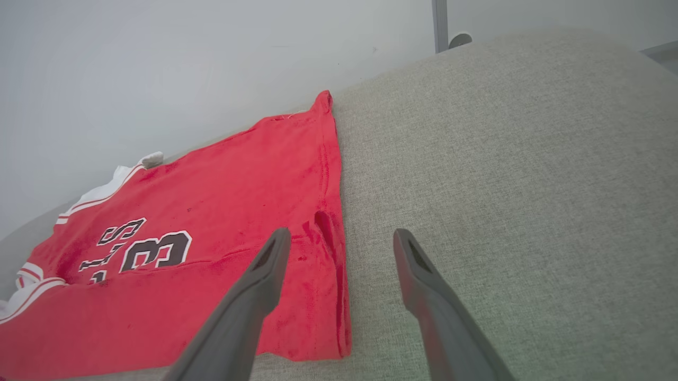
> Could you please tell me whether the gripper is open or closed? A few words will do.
It is open.
> Estimate depth: the pale wall at (158, 64).
432 mm
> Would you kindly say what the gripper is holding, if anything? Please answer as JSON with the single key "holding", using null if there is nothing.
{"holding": null}
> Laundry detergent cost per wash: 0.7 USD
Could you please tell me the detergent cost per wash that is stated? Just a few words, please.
0.7 USD
> How much is the distance from pixel (71, 351) to pixel (578, 326)?
353 mm
> I'd like the distance from the camera to pixel (381, 174).
213 mm
> Work out how far pixel (275, 128) is from the camera's viewpoint.
305 mm
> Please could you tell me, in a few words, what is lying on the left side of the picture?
Red cloth item with lettering
